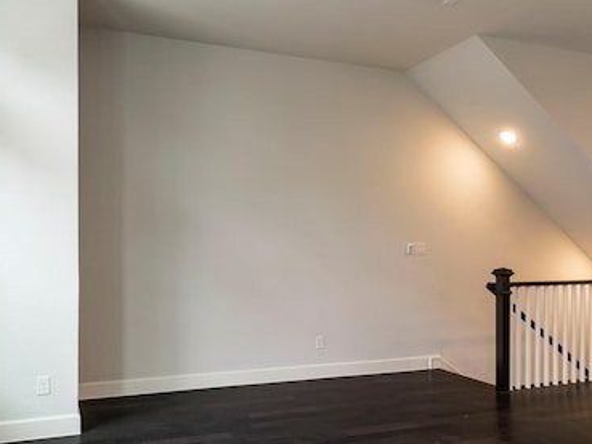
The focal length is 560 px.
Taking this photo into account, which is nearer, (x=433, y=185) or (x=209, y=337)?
(x=209, y=337)

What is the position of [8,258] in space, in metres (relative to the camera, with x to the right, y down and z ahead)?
(-1.83, 0.24, 3.48)

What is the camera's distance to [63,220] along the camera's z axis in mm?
3601

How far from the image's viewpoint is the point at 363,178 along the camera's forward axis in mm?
5538

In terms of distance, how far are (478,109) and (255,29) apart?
2.33m

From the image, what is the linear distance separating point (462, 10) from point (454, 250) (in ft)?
8.18

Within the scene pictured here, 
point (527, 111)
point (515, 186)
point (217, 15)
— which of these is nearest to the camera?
point (217, 15)

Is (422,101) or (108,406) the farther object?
(422,101)

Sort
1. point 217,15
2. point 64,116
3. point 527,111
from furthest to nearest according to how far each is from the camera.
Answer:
point 527,111, point 217,15, point 64,116

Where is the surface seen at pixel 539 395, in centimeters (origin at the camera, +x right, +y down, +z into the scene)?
(206, 147, 468)

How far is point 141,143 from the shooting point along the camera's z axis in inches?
186

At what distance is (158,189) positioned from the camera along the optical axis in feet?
15.6

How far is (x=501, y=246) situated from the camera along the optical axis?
243 inches

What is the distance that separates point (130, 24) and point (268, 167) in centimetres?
164

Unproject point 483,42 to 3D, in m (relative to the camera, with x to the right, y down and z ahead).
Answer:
(1.57, -1.50, 4.87)

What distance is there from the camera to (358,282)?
5.45 m

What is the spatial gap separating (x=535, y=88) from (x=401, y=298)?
7.43ft

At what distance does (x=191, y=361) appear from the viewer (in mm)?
4741

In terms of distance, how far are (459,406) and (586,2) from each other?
10.3ft

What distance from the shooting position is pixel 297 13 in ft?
14.4

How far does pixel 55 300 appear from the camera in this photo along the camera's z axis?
3.56 meters

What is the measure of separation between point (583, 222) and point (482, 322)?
4.99 ft

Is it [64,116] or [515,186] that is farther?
[515,186]
